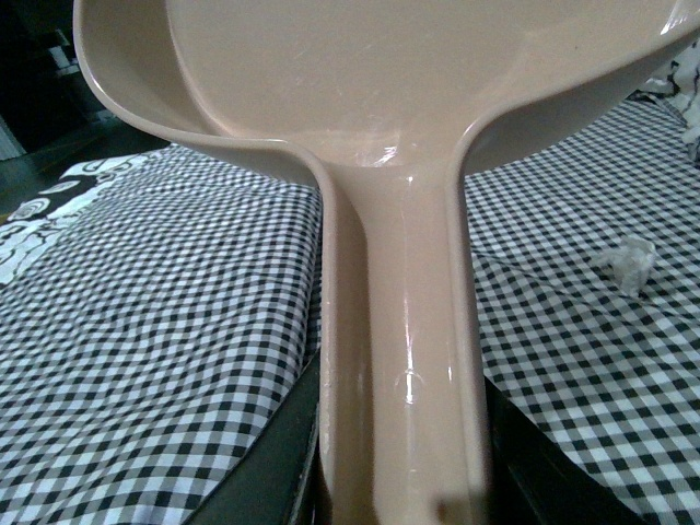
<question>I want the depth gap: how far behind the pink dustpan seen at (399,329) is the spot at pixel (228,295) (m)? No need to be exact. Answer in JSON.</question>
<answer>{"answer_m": 0.45}</answer>
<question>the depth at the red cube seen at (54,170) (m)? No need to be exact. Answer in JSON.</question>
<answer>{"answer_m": null}</answer>
